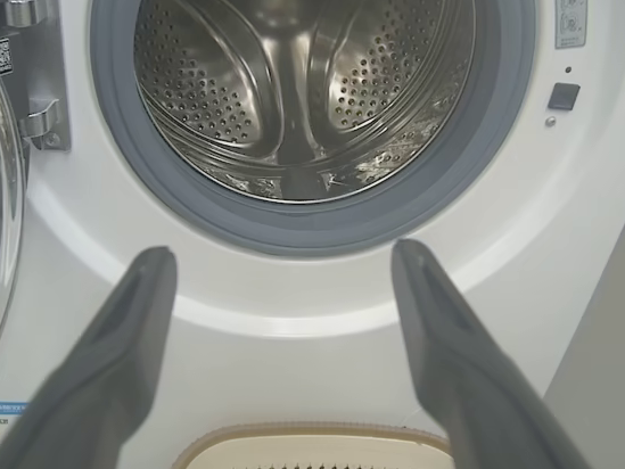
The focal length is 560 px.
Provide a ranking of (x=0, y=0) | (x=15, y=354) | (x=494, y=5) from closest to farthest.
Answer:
(x=0, y=0), (x=494, y=5), (x=15, y=354)

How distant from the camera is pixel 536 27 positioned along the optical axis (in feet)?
1.297

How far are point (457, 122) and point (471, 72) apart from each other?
43 mm

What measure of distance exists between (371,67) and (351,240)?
0.482ft

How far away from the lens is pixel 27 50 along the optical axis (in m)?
0.323

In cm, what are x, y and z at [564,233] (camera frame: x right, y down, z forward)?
(21.6, -0.1, 49.1)

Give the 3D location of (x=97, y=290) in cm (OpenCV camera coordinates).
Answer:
(-16.5, 4.3, 44.0)

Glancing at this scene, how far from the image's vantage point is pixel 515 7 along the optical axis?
1.247 ft

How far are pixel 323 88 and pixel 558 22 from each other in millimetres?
179

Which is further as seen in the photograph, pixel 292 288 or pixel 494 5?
pixel 292 288

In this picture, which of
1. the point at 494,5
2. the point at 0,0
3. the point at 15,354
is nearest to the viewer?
the point at 0,0

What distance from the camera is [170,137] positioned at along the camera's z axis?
408mm

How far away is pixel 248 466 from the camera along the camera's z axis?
21.42 inches

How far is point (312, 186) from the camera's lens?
474 millimetres

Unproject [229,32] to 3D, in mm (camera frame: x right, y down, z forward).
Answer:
(-60, -146, 392)

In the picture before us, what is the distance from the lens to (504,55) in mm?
403

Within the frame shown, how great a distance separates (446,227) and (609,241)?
146 mm

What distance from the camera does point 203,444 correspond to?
514mm

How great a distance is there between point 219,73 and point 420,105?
0.530 feet

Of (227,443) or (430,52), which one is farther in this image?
(227,443)

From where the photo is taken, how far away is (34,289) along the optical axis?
434 mm

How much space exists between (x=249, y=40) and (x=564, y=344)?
1.382 feet
